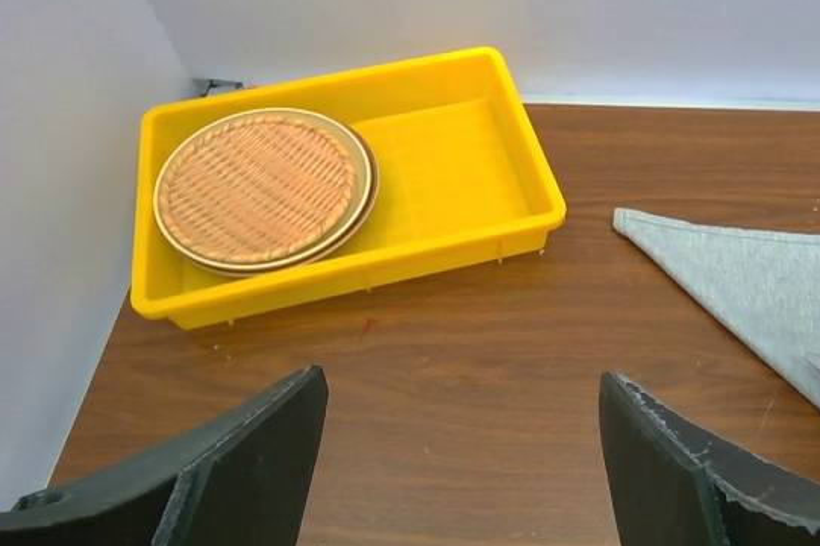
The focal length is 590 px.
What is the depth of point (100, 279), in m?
0.551
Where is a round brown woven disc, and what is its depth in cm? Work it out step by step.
Location: (252, 191)
Edges: (156, 188), (353, 188)
Apparent size = 353 - 156 = 197 px
True size ~ 18.0 cm
Depth = focal length * true size / apparent size = 590 * 18.0 / 197 = 53.9 cm
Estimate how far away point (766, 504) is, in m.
0.072
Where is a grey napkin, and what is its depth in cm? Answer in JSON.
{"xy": [791, 291], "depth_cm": 54.5}
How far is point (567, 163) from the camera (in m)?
0.632
